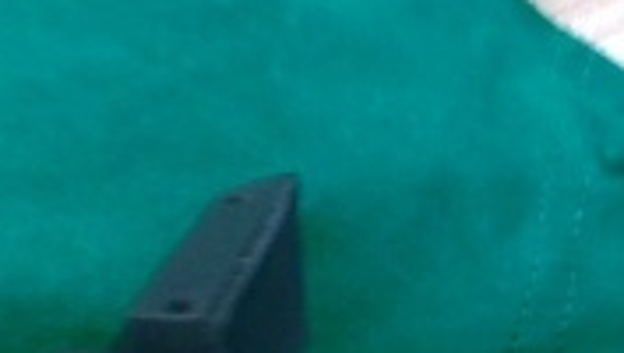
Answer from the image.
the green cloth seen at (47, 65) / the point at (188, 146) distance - 0.021 meters
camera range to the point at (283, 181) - 0.094 meters
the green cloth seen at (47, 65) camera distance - 0.107 meters
